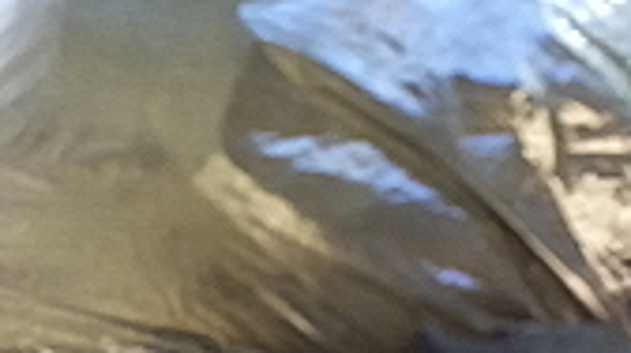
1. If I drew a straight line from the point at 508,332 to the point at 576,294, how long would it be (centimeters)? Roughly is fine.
6 centimeters
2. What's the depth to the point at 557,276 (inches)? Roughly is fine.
10 inches
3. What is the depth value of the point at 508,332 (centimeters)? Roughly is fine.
24 centimeters
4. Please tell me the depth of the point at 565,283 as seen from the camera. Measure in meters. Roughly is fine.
0.24 meters
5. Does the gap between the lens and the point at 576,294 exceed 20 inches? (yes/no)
No
